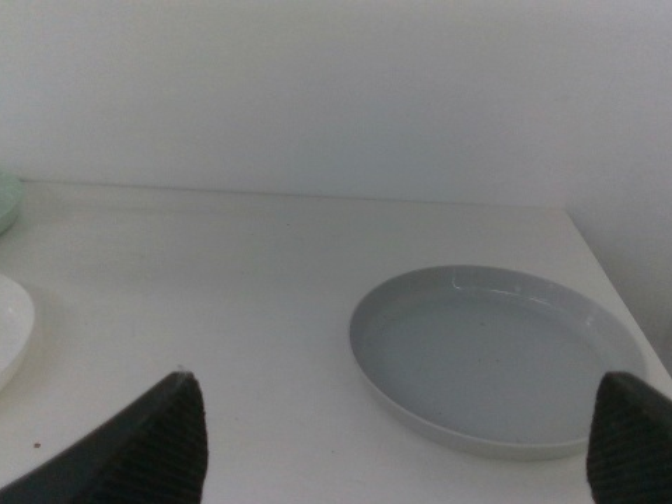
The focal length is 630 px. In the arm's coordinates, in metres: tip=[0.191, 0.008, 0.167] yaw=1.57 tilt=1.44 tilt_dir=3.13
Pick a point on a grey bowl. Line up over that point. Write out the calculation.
Grey bowl: pixel (492, 349)
Going straight down, the gripper lands: below the picture
Error right in the picture: about 0.090 m
Error up in the picture: about 0.253 m
Picture right, in the arm's axes = (cos(yaw), sin(yaw)) = (cos(1.57), sin(1.57)) = (0.001, 1.000)
Picture up, in the arm's axes = (-sin(yaw), cos(yaw)) = (-1.000, 0.001)
Move = error right * picture right + error up * picture up = 0.090 * (0.001, 1.000) + 0.253 * (-1.000, 0.001) = (-0.253, 0.090) m
New position = tip + move = (0.191, 0.008) + (-0.253, 0.090) = (-0.062, 0.098) m
Length of the move = sqrt((-0.253)^2 + 0.090^2) = 0.269 m
Lined up before the move (within 0.02 m)? 0.269 >= 0.02, so no
